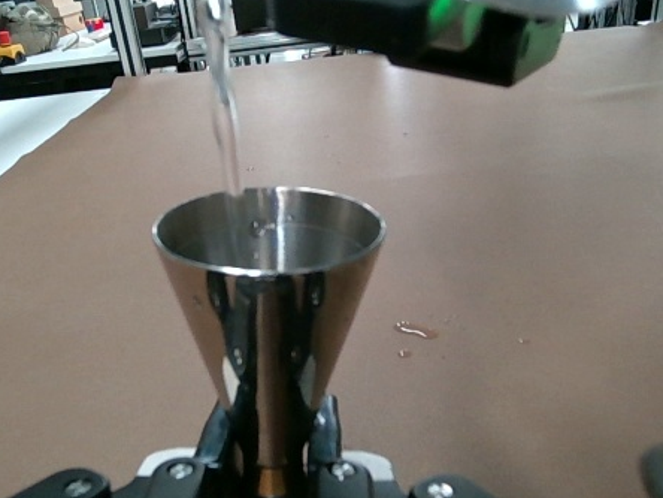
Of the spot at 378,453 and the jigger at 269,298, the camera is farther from the spot at 378,453.
